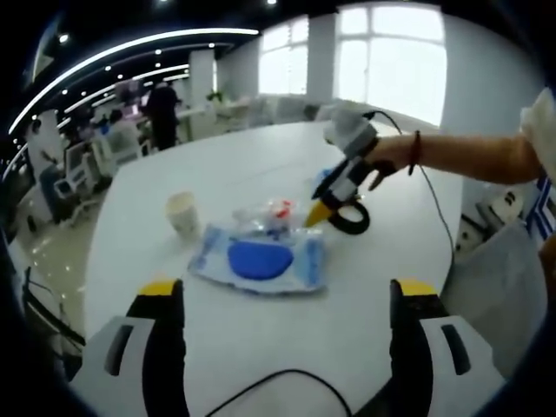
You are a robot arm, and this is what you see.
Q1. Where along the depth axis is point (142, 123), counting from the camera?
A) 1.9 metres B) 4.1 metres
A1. A

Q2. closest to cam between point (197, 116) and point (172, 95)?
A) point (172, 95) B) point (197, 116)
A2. A

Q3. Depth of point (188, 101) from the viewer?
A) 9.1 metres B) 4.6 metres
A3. B

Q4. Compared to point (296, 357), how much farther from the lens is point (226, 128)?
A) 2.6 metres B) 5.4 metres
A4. A

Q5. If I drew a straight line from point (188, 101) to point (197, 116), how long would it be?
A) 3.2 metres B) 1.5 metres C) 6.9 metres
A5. A

